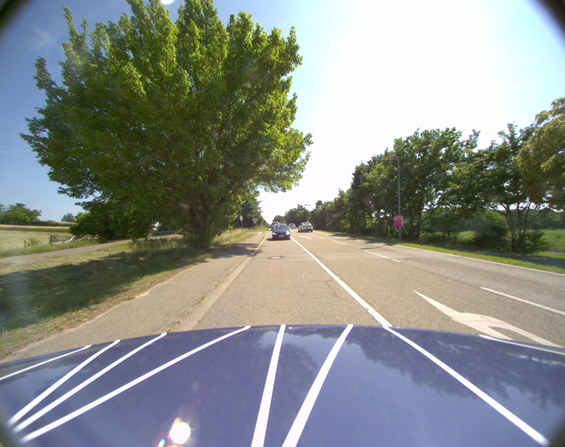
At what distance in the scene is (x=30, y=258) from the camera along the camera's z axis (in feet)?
58.5

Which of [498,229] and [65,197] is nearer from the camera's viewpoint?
[65,197]

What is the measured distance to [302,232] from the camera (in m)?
33.2

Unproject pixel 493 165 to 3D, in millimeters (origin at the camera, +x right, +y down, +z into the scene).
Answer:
(12714, -3667, 12023)

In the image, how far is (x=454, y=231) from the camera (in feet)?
55.3

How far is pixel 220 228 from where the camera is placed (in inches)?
662

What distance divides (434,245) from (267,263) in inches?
612

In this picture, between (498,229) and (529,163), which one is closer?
(529,163)

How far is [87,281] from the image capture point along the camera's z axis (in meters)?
10.0

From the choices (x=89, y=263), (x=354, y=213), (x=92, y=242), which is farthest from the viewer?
(x=354, y=213)

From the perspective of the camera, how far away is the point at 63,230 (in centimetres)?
6516

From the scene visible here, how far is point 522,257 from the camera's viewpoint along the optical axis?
10.6 meters

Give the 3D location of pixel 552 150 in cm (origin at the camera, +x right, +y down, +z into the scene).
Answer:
(1193, -331, 880)

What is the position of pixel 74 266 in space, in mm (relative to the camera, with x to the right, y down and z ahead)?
(-15018, 2909, 14208)

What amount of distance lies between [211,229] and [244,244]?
11.5 feet

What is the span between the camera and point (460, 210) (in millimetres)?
18501

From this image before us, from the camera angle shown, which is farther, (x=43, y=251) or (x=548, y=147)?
(x=43, y=251)

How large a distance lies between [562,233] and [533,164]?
948 inches

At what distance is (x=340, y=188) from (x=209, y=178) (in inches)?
1454

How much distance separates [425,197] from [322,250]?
14636 millimetres

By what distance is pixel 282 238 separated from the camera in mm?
18657

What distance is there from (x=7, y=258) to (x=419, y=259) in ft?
108

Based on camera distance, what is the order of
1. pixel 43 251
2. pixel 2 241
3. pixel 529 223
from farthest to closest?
pixel 2 241
pixel 43 251
pixel 529 223
